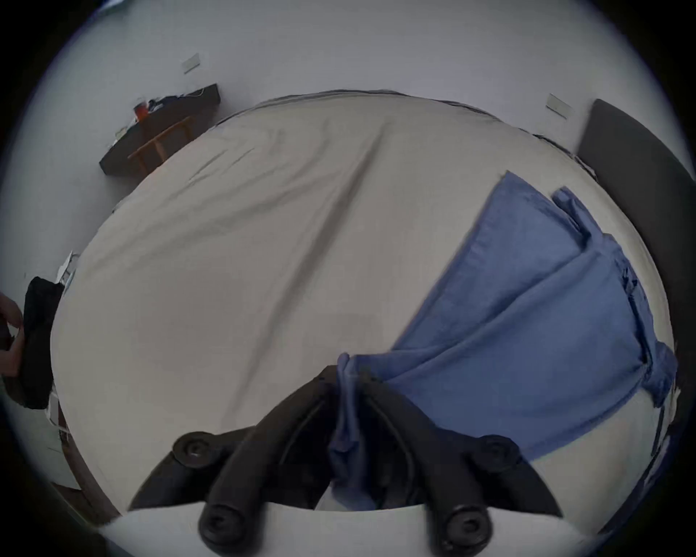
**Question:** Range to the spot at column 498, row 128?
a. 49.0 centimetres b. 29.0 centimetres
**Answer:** a.

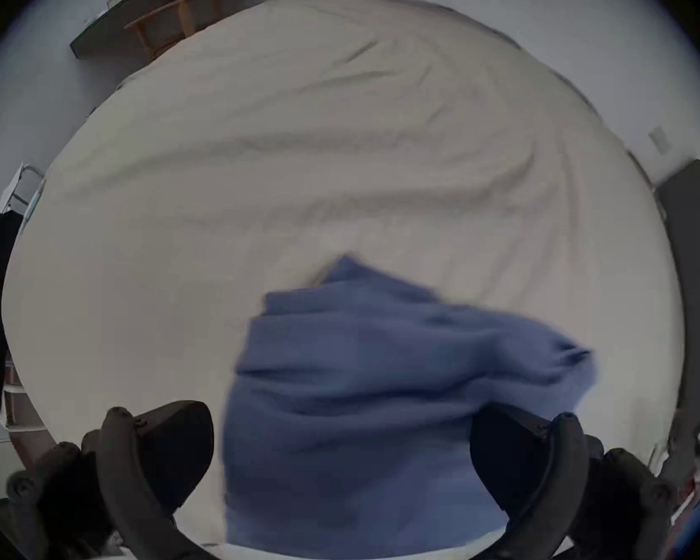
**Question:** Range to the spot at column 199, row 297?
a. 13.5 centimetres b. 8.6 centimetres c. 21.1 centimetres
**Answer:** a.

